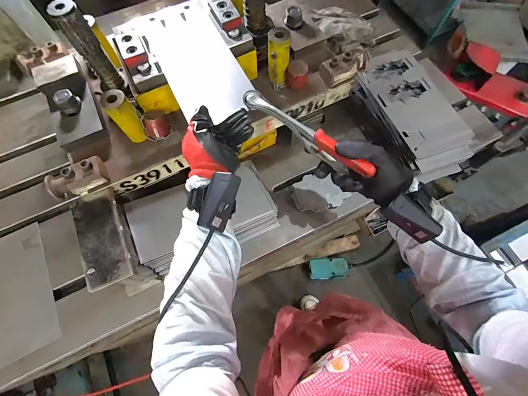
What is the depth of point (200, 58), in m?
0.461
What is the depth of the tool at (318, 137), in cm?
38.7
